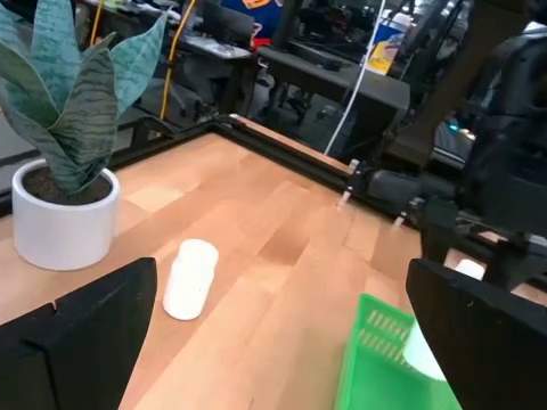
Moving the white pot @ (63, 232) over to the basket @ (382, 385) requires a horizontal shift in the frame to the right.
the on-screen vertical direction for getting the white pot @ (63, 232) to the basket @ (382, 385) is down
